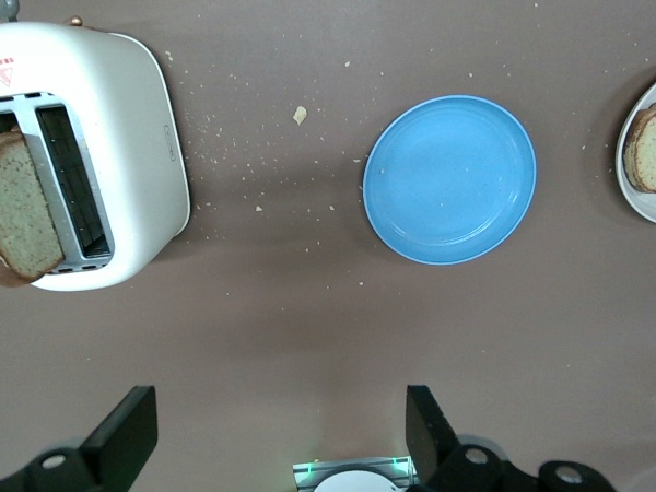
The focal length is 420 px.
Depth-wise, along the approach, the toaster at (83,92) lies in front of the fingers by 17 centimeters.
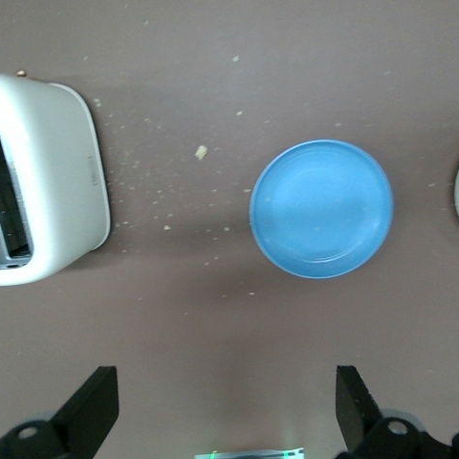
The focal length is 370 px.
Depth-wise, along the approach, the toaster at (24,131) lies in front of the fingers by 21 centimeters.
